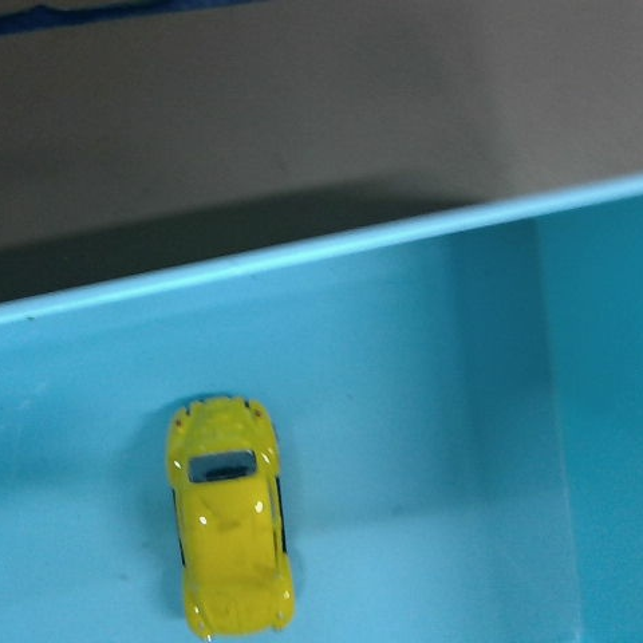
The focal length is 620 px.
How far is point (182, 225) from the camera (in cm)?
26.2
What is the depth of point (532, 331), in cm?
27.6
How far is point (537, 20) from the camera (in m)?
0.260
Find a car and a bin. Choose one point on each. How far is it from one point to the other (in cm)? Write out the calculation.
Car: at (220, 448), depth ≈ 25.3 cm
Bin: at (461, 371), depth ≈ 27.6 cm
Gap in the image plane ≈ 11.0 cm
Depth gap = 27.6 − 25.3 = 2.3 cm
Total distance = √(gap in the image plane² + depth gap²) = √(11.0² + 2.3²) = 11.2 cm
